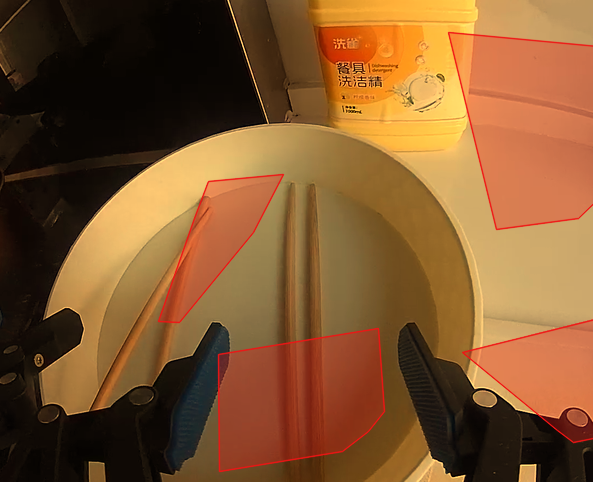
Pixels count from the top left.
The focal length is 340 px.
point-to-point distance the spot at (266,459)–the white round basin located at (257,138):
23.2 centimetres.
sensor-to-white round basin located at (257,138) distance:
26.3 centimetres.
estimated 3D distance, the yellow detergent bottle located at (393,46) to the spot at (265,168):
15.0 centimetres.
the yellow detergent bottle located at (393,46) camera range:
22.6 centimetres.
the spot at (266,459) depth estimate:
16.6 centimetres.
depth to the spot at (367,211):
25.5 centimetres.
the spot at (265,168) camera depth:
28.4 centimetres.
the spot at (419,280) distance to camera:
21.3 centimetres.
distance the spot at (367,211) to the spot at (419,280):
7.0 centimetres.
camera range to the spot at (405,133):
29.5 centimetres.
